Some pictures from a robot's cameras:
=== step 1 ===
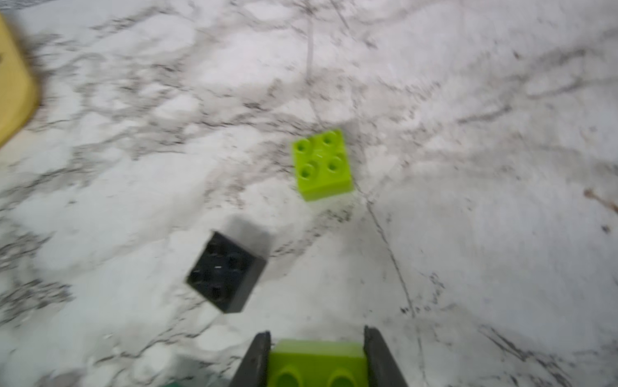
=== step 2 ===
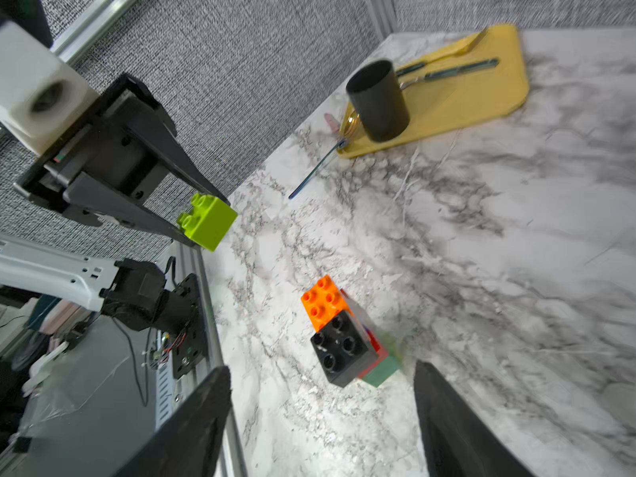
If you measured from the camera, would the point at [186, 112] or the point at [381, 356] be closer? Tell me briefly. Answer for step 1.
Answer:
The point at [381, 356] is closer to the camera.
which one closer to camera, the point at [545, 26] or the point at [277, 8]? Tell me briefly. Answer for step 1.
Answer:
Looks like the point at [545, 26].
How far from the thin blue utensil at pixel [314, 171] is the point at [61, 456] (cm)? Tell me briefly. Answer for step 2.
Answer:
Just about 70.0 centimeters.
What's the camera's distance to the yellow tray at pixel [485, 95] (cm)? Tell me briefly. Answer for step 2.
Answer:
The yellow tray at pixel [485, 95] sits about 40.6 centimeters away.
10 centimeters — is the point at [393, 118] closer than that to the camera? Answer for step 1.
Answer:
No
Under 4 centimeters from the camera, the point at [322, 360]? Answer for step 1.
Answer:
No
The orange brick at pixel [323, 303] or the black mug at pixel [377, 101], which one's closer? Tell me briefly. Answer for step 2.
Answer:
That's the orange brick.
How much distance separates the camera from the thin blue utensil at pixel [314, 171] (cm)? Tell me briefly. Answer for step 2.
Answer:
54.1 centimeters from the camera.
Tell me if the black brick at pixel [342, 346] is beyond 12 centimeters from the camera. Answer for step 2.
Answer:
Yes
